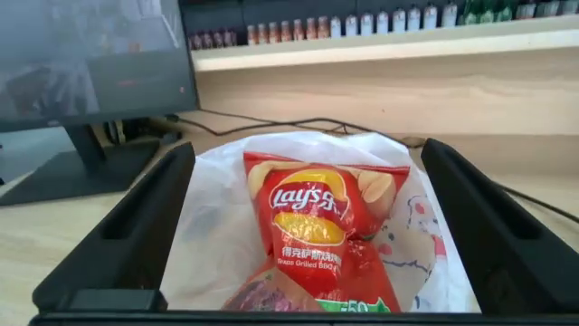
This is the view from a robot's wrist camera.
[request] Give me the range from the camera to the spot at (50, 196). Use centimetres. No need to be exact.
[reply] 50 centimetres
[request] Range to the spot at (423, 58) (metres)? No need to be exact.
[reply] 0.47 metres
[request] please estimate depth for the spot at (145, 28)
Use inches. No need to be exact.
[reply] 18 inches
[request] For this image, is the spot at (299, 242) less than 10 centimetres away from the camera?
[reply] No
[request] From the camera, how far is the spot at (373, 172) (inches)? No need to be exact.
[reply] 11 inches
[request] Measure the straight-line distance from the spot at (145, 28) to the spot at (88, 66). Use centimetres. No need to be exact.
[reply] 11 centimetres
